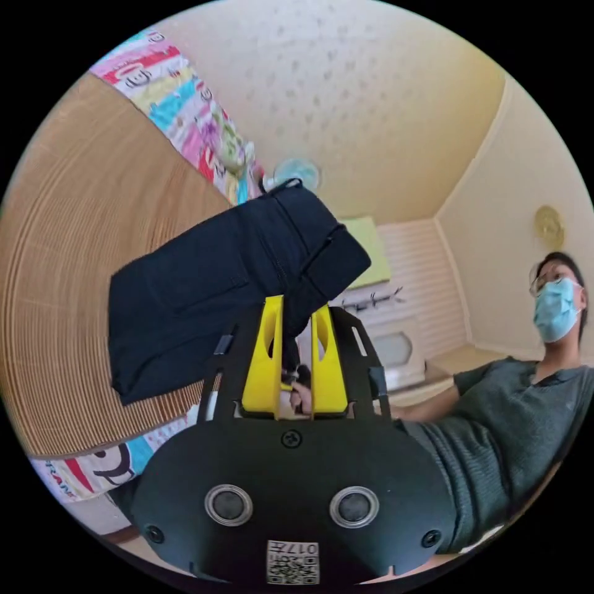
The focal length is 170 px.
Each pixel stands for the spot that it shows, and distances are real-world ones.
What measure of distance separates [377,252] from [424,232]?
0.987 metres

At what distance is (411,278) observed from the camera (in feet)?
6.604

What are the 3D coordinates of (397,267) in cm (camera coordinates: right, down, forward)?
(130.4, -46.3, 204.6)

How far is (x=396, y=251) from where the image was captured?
2062 mm

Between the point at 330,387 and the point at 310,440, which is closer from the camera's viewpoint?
the point at 310,440

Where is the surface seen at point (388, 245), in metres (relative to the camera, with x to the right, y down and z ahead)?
(1.214, -0.762, 2.079)

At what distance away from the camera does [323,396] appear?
65mm

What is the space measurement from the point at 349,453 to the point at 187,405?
36.6 cm

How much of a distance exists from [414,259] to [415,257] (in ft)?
0.147

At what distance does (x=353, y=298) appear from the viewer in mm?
2067

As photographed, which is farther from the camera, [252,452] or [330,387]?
[330,387]

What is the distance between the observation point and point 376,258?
1.901m

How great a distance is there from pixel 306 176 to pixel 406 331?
6.778 ft

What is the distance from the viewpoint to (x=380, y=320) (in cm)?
203.8

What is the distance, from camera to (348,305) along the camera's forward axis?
2057mm

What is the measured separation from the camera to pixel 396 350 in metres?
1.974

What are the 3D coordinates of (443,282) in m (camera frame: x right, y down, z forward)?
(2.053, -0.289, 1.938)

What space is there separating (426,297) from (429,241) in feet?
2.720

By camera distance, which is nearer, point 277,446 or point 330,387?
point 277,446

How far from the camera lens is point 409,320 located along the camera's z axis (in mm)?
1986

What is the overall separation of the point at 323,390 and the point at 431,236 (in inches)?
114.15
